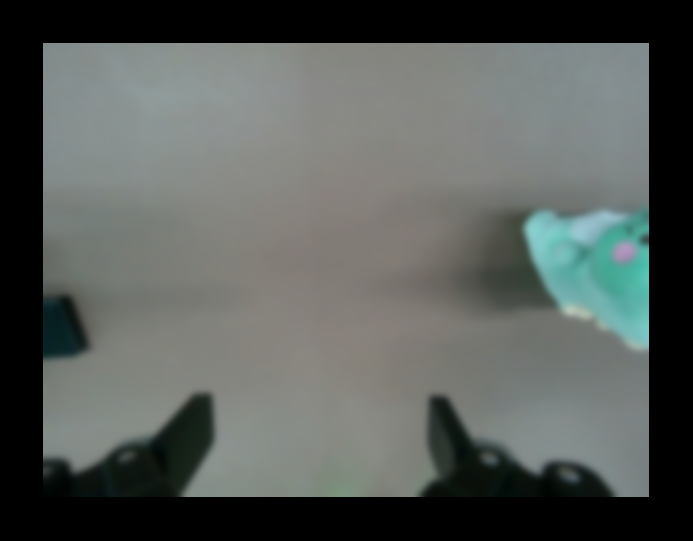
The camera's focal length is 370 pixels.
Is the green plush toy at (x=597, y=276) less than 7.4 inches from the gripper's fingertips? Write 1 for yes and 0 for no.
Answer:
0
